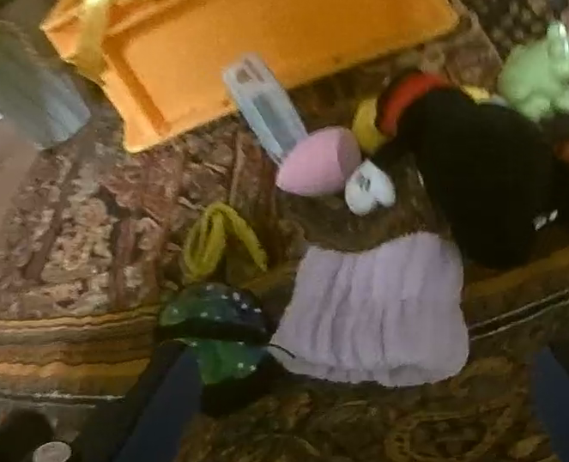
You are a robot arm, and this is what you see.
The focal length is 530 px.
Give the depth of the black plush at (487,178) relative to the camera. Around 0.215 metres.
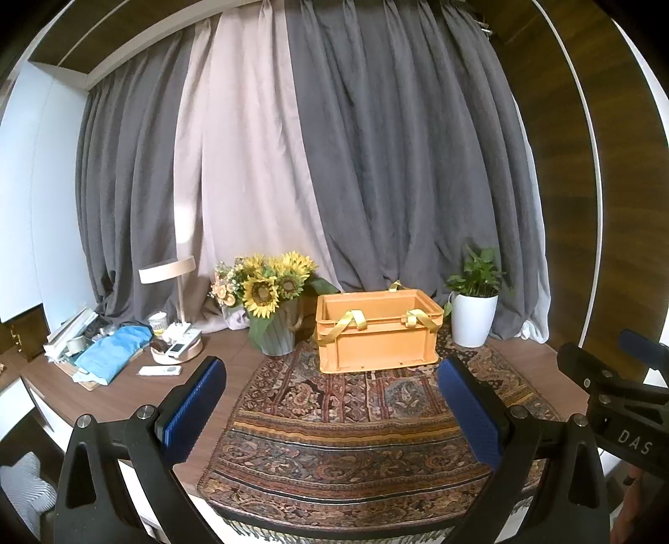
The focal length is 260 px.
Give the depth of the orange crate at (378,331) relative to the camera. Around 0.555 metres.
